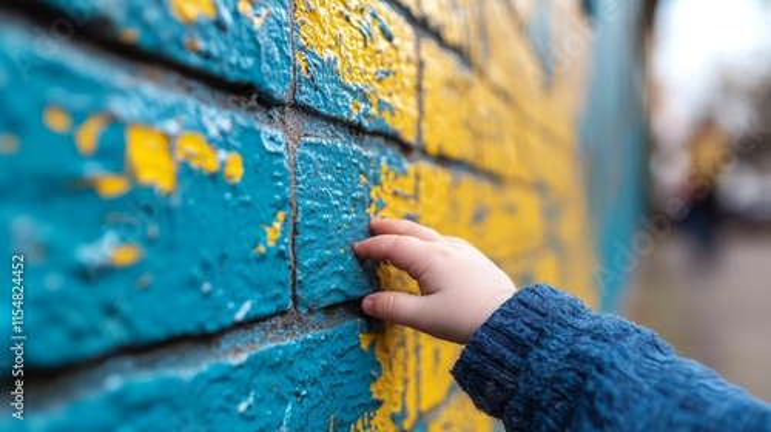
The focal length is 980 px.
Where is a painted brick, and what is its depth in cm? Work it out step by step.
Position in the image: (336, 215)
Opposite edges: (321, 306), (350, 138)
Size in the image = √((350 − 321)² + (306 − 138)²) = 170 px
Real size ≈ 7.6 cm
Depth = focal length × real size ÷ size in the image = 980 × 7.6 ÷ 170 = 43.8 cm
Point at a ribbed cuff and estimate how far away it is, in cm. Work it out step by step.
Position in the image: (523, 357)
Opposite edges: (491, 414), (560, 292)
Size in the image = √((560 − 491)² + (414 − 292)²) = 140 px
Real size ≈ 6.2 cm
Depth = focal length × real size ÷ size in the image = 980 × 6.2 ÷ 140 = 43.4 cm
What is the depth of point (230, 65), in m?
0.356
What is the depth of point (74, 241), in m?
0.300
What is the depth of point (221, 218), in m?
0.352
